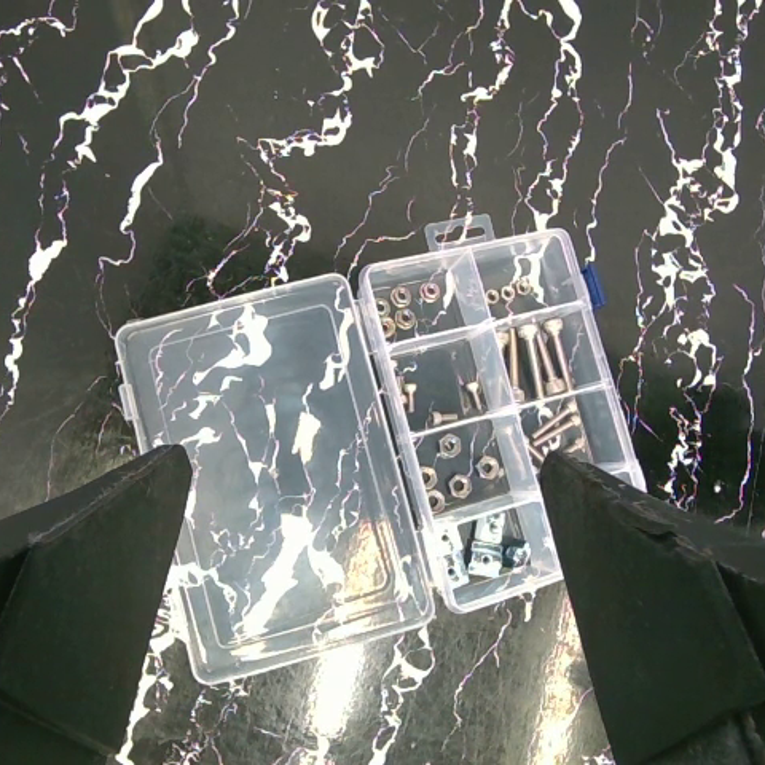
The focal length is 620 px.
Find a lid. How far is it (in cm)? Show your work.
Pixel: (298, 553)
Opposite edges: (225, 300), (318, 653)
Apparent size = √((318 - 225)² + (653 - 300)²) = 365 px
True size ≈ 21.1 cm
Depth = focal length × true size / apparent size = 620 × 21.1 / 365 = 35.8 cm
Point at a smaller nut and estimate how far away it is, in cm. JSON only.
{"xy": [461, 482], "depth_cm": 37.9}
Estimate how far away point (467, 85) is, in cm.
42.1
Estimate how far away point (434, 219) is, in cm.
40.3
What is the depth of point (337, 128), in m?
0.399
